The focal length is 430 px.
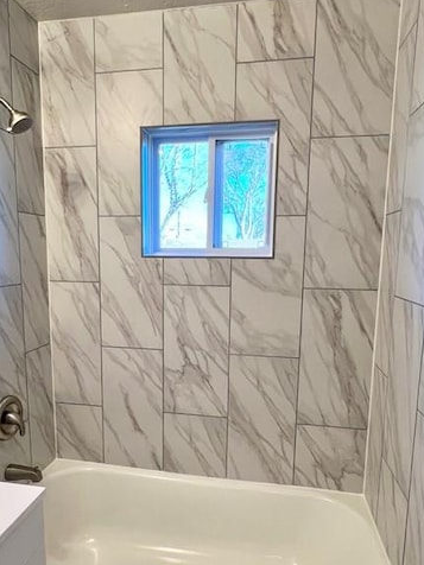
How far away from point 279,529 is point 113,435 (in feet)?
2.98

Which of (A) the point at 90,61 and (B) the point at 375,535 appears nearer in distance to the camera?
(B) the point at 375,535

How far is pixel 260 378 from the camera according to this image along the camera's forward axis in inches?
76.9

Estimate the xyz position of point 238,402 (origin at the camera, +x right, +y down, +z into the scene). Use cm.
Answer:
(12, 57, 198)

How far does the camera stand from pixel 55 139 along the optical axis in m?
2.02

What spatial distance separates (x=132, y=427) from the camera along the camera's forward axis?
2.07m

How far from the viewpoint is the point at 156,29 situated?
1.91 metres

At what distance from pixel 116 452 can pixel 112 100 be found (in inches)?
66.4

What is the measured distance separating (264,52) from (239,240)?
0.77 metres

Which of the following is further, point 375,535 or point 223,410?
point 223,410

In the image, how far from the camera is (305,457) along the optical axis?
1.96 m

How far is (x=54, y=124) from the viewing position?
2015 millimetres

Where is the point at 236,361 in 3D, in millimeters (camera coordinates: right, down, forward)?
(109, 372, 1965)

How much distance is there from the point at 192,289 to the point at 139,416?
2.26ft

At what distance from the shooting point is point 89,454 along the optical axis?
2.12m

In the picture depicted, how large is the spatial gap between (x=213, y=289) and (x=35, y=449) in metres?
1.14

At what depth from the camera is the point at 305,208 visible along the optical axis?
1.88m

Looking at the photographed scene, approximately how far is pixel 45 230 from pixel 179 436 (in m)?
1.19

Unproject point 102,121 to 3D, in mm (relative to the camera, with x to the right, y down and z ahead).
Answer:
(-501, -719, 1972)

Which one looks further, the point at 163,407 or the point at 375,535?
the point at 163,407

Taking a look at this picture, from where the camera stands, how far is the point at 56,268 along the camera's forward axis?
2062 mm
